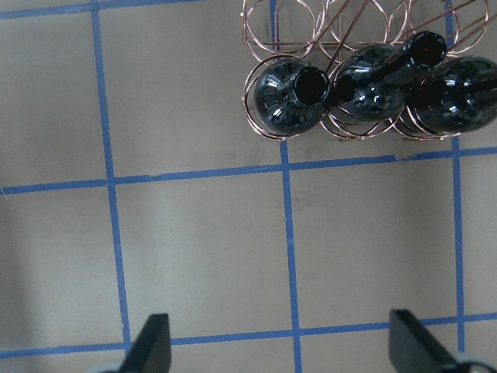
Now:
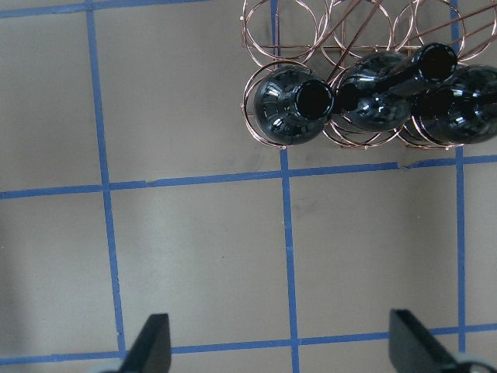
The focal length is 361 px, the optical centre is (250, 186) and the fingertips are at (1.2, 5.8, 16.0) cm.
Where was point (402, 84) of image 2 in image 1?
[396, 73]
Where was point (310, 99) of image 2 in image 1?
[307, 86]
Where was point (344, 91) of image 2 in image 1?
[341, 83]
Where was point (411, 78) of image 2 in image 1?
[403, 66]
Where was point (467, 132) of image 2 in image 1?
[460, 121]
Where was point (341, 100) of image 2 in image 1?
[338, 93]
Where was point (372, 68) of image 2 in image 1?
[367, 60]
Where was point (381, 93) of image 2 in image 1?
[376, 83]
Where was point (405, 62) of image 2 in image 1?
[398, 51]
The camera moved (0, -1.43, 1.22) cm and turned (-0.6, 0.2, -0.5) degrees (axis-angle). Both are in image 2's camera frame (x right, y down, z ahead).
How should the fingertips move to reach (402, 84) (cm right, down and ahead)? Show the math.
In image 1: (396, 73)
Lens distortion: small
With the camera's turn undone = (396, 73) rotated by (0.6, -0.2, 0.5) degrees = (396, 70)
Parallax in y = 70 − 84 = -14 px
Pixels from centre = 70 − 186 = -116 px
Depth = (focal length × move down − pixels from centre × move ahead) ÷ parallax = (361 × (-1.43) − (-116) × 1.22) ÷ (-14) = (-516.23 − (-141.52)) ÷ (-14) = -374.71 ÷ (-14) = 26.8 cm
Right of the camera = (x − centre x) × depth ÷ focal length = (402 − 250) × 26.8 ÷ 361 = 11.3 cm
Down from the camera = (y − centre y) × depth ÷ focal length = (84 − 186) × 26.8 ÷ 361 = -7.6 cm
Offset = (right, down, depth) − fingertips = (11.3, -7.6, 26.8) − (1.2, 5.8, 16.0) = (10.1, -13.4, 10.8) cm
Between the fingers? no
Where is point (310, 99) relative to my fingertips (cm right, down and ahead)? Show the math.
In image 1: (307, 86)
Lens distortion: small
With the camera's turn undone = (307, 86) rotated by (0.6, -0.2, 0.5) degrees = (307, 82)
Parallax in y = 82 − 99 = -17 px
Pixels from centre = 82 − 186 = -104 px
Depth = (focal length × move down − pixels from centre × move ahead) ÷ parallax = (361 × (-1.43) − (-104) × 1.22) ÷ (-17) = (-516.23 − (-126.88)) ÷ (-17) = -389.35 ÷ (-17) = 22.9 cm
Right of the camera = (x − centre x) × depth ÷ focal length = (310 − 250) × 22.9 ÷ 361 = 3.8 cm
Down from the camera = (y − centre y) × depth ÷ focal length = (99 − 186) × 22.9 ÷ 361 = -5.5 cm
Offset = (right, down, depth) − fingertips = (3.8, -5.5, 22.9) − (1.2, 5.8, 16.0) = (2.6, -11.3, 6.9) cm
Between the fingers? no
